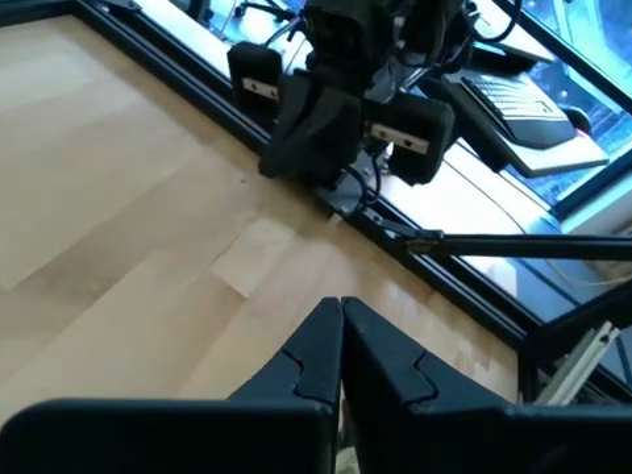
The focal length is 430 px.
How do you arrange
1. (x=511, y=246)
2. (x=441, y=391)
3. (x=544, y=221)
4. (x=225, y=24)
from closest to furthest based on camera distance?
(x=441, y=391)
(x=511, y=246)
(x=225, y=24)
(x=544, y=221)

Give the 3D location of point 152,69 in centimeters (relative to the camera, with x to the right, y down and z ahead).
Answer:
(-20.9, -21.4, 53.4)

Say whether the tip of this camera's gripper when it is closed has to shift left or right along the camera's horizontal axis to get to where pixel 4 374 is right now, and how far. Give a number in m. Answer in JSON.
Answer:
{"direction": "left", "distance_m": 0.207}

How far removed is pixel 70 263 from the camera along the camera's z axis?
330 mm

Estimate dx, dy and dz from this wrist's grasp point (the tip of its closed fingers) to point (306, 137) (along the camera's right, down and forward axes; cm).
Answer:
(-1.3, -9.1, 19.3)

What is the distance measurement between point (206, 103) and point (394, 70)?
0.29 m

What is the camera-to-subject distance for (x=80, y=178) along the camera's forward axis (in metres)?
0.38

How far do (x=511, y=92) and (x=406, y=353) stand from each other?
3.785ft

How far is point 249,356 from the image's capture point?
0.36 m

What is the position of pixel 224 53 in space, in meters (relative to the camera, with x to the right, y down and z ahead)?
(-0.139, -0.278, 0.640)

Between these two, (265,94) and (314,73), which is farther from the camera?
(265,94)

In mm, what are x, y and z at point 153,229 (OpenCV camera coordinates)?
(-152, -7, 391)

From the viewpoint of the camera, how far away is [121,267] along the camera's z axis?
1.152ft

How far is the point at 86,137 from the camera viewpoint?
0.42 m

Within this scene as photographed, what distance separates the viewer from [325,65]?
0.32 metres

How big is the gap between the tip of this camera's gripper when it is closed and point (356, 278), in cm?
39.1

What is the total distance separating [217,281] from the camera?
0.39 m

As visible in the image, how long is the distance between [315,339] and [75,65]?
0.53 meters

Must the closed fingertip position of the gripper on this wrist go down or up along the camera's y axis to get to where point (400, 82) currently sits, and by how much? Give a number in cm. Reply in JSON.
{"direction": "up", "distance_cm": 14.2}

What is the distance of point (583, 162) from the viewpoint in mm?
1118

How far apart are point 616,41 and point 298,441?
368.7 centimetres

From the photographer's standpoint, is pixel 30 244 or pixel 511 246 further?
pixel 511 246

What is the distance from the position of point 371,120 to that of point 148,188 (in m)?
0.23

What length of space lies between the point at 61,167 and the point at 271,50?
0.22 m

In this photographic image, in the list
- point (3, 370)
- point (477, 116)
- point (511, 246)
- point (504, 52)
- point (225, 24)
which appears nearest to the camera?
point (3, 370)

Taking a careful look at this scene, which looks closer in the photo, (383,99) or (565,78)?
(383,99)

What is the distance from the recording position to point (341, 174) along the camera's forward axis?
1.809ft
